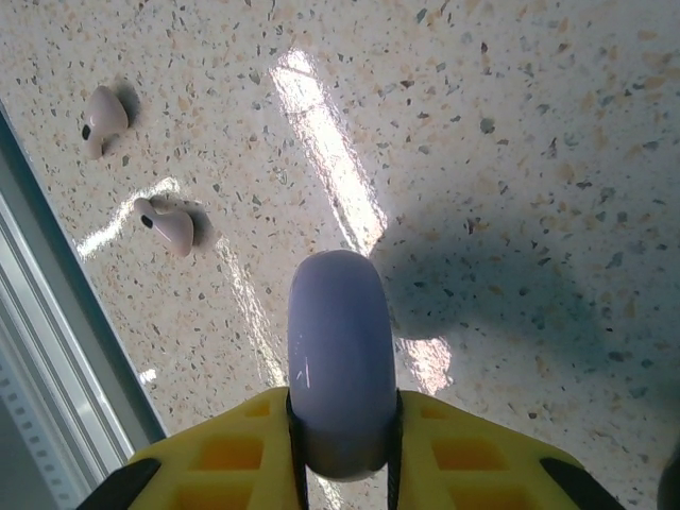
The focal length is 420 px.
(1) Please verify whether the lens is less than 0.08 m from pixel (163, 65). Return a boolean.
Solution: false
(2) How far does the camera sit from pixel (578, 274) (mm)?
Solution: 97 mm
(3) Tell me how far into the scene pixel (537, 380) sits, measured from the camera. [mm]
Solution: 108 mm
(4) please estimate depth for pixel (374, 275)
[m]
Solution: 0.083 m
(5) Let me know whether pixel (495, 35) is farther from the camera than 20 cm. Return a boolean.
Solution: false
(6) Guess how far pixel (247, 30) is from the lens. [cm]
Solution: 12.2 cm
